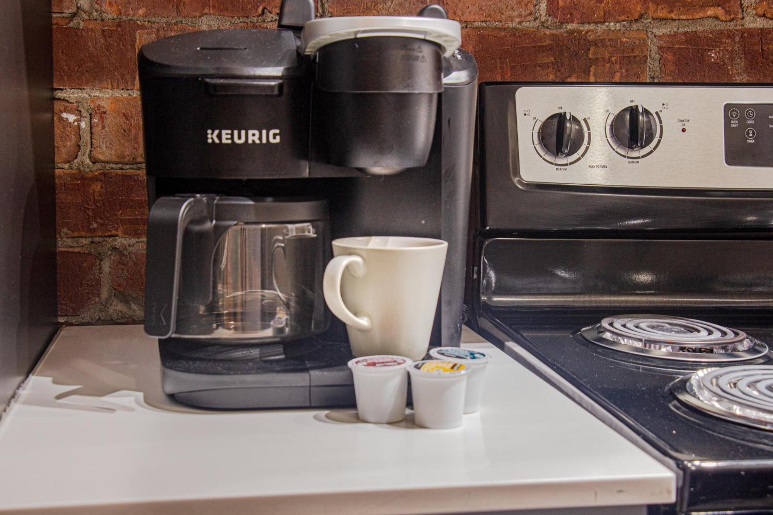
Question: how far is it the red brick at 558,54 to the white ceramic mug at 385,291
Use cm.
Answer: 51.3 centimetres

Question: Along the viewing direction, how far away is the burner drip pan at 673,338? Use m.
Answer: 1.010 metres

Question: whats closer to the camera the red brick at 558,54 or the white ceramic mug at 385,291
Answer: the white ceramic mug

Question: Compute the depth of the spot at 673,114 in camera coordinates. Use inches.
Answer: 45.3 inches

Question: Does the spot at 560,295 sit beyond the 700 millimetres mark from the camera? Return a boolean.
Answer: true

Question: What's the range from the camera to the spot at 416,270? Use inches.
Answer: 35.8 inches

